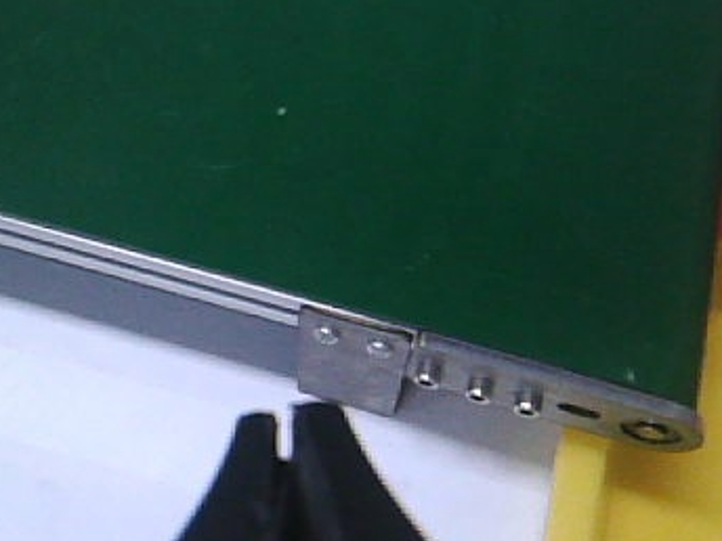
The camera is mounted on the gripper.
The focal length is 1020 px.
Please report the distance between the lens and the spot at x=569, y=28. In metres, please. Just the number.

0.331

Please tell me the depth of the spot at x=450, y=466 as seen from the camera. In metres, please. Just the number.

0.344

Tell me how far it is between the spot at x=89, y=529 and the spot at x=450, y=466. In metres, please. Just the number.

0.119

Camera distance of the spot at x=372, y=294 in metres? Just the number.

0.292

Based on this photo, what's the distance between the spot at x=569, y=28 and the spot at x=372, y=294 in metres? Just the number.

0.113

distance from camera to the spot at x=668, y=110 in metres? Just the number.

0.320

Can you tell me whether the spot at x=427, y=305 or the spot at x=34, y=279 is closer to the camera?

spot at x=427, y=305

